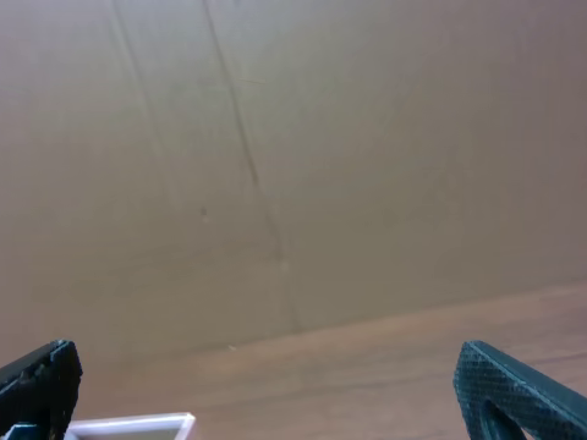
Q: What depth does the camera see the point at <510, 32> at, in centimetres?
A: Approx. 53.7 cm
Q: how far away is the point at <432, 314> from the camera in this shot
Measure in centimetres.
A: Approx. 62.3 cm
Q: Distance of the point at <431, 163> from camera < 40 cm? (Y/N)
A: N
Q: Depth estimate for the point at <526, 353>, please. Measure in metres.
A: Approx. 0.485 m
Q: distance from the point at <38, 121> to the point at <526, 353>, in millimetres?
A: Approx. 773 mm
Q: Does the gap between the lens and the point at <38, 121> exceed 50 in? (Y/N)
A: N
